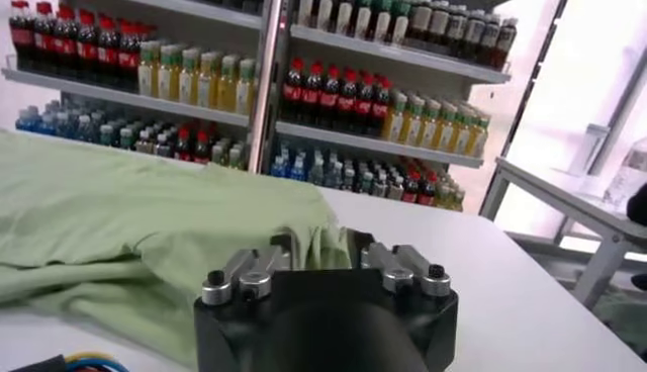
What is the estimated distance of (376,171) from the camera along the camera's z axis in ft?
4.963

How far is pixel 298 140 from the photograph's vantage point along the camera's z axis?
61.94 inches

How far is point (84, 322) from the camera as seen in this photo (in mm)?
225

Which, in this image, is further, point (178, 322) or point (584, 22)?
point (584, 22)

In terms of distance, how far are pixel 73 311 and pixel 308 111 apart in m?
1.189

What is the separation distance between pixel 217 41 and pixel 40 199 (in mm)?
1372

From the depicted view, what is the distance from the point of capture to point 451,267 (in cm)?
40.5

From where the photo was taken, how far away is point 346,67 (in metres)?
1.560

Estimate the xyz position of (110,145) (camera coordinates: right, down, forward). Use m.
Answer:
(-0.869, -0.181, 1.334)

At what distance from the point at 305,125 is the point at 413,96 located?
47.5cm

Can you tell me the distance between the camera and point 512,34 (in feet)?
4.251

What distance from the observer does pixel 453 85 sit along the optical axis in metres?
1.664

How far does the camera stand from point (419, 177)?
4.727ft

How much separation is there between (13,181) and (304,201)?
33.2 cm

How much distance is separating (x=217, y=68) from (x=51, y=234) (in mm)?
1149

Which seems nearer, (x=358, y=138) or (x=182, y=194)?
(x=182, y=194)

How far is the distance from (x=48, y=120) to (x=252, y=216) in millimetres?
1363

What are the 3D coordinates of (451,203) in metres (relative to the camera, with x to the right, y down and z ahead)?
(0.545, 0.059, 1.471)

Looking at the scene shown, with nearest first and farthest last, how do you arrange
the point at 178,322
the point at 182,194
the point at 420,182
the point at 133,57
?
1. the point at 178,322
2. the point at 182,194
3. the point at 133,57
4. the point at 420,182

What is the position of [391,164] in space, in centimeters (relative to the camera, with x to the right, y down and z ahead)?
(31.3, -12.6, 163.0)

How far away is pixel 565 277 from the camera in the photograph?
2041mm

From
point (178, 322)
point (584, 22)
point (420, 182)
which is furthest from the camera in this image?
point (584, 22)
